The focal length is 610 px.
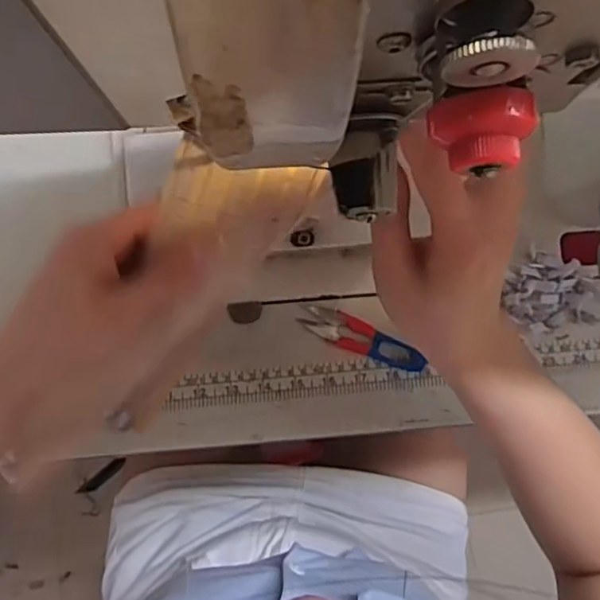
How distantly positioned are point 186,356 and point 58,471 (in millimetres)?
919

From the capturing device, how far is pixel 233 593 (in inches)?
13.49

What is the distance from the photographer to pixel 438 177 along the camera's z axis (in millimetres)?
253

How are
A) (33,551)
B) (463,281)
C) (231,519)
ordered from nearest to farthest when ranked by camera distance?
(463,281), (231,519), (33,551)

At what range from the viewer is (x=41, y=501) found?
1269mm

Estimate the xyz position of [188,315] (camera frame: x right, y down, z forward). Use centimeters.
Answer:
(-6.0, 0.8, 33.1)

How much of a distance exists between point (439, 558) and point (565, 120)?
436 millimetres

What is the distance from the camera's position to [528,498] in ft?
1.251

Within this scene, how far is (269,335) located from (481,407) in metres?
0.200

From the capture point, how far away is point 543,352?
1.611ft

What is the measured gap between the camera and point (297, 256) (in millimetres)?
486

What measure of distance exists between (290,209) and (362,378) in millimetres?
145

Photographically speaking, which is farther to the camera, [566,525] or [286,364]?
[286,364]

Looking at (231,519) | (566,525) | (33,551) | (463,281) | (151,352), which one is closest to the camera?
(463,281)

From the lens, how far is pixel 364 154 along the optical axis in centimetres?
17.6

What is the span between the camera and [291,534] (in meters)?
0.551

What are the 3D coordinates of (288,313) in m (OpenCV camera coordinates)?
(-0.009, 0.011, 0.494)

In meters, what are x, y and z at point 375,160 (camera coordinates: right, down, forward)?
(0.022, -0.040, 0.175)

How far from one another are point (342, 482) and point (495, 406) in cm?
32.3

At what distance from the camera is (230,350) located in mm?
496

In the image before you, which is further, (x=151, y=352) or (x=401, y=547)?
(x=401, y=547)

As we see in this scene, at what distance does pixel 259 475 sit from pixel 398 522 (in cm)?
15.1

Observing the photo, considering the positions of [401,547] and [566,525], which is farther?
[401,547]
